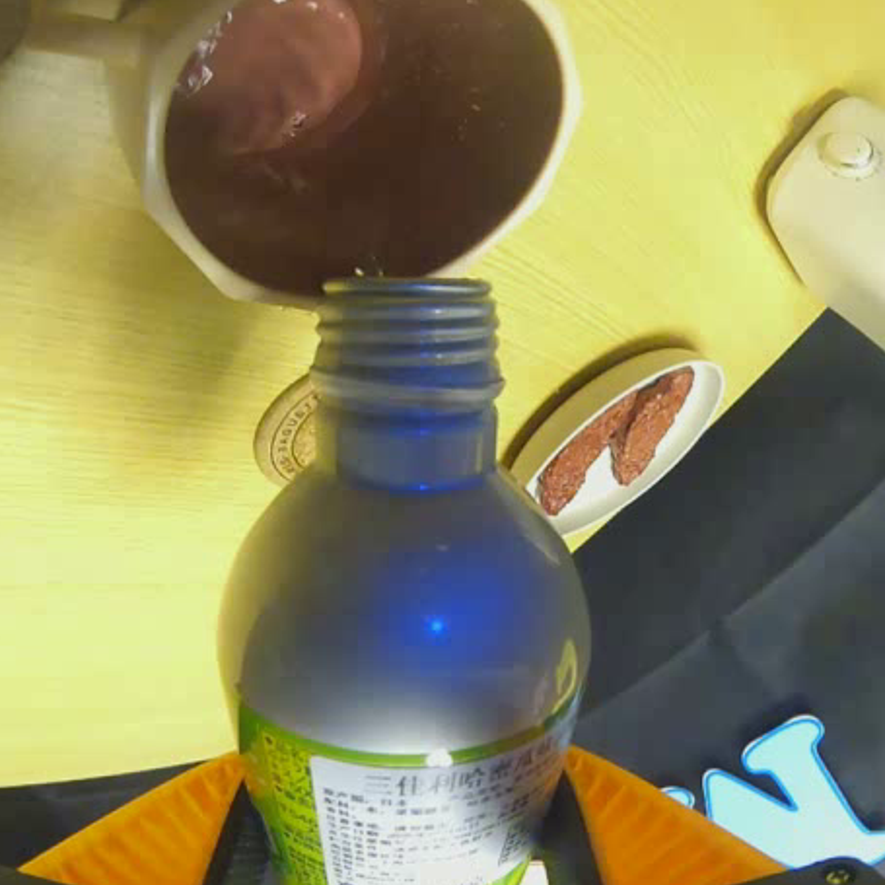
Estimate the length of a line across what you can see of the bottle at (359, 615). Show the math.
Real size ≈ 5.7 cm
Opposite edges: (228, 586), (583, 665)
Size in pixels = √((583 − 228)² + (665 − 586)²) = 364 px
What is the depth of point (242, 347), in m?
0.24
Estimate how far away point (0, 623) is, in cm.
29.2
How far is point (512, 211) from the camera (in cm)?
12.0
